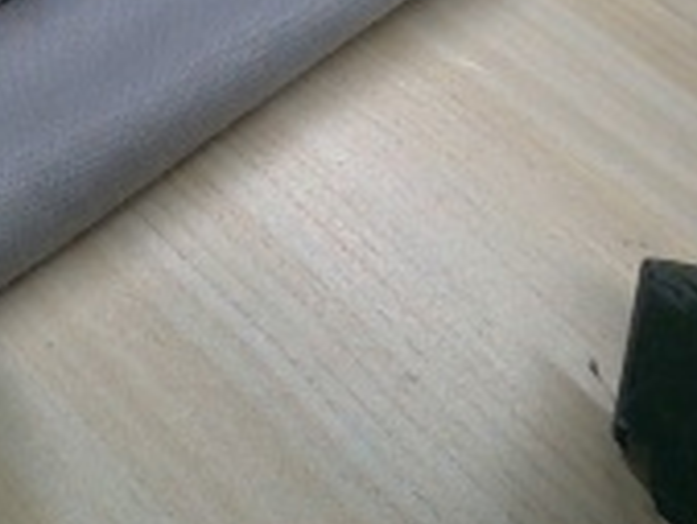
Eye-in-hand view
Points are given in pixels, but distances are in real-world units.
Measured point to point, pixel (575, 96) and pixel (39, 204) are 76 millimetres apart.
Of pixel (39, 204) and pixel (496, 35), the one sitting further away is pixel (496, 35).
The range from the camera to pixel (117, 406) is 100 millimetres.
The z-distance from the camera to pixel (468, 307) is 113 millimetres.
